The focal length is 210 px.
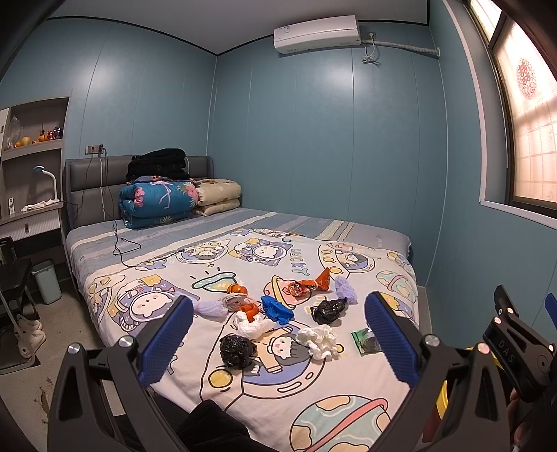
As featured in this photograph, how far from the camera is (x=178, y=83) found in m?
1.892

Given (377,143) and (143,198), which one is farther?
(377,143)

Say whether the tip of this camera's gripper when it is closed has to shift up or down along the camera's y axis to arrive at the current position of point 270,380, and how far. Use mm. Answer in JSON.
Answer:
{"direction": "down", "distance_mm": 224}

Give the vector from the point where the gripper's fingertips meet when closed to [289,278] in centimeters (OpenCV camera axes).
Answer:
(3.6, 11.5, 61.5)

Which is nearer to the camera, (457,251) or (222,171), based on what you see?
(457,251)

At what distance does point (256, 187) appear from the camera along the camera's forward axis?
7.567 ft

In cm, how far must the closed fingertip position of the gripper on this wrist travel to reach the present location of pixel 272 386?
28.9

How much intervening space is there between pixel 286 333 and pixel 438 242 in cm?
166.1

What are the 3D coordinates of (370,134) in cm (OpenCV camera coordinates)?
(79.5, -88.0, 158.4)

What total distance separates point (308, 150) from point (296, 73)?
893 mm

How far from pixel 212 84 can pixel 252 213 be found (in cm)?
200.6

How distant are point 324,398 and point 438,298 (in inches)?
52.43

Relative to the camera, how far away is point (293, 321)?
51.4 cm

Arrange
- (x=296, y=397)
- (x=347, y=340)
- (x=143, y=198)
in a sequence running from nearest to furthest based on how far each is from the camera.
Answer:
(x=296, y=397), (x=347, y=340), (x=143, y=198)

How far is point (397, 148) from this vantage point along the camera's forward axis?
149.5cm

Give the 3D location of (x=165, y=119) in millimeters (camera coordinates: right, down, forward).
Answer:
(-1302, -1343, 1939)

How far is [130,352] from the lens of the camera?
0.199ft

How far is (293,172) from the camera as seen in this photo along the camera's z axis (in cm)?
204.5

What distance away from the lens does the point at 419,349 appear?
6.4 centimetres

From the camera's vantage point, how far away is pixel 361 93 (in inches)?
59.43

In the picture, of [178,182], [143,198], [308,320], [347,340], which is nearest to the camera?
[347,340]

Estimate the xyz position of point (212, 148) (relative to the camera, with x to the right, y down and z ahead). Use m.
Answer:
(-0.855, -1.136, 2.521)

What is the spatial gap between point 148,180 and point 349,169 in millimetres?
1690

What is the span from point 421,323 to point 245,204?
2107mm

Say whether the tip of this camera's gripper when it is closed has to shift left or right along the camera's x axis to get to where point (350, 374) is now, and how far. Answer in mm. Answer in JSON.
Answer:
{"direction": "right", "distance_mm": 136}

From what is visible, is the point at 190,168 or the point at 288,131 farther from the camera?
the point at 190,168

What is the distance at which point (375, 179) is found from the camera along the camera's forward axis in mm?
1662
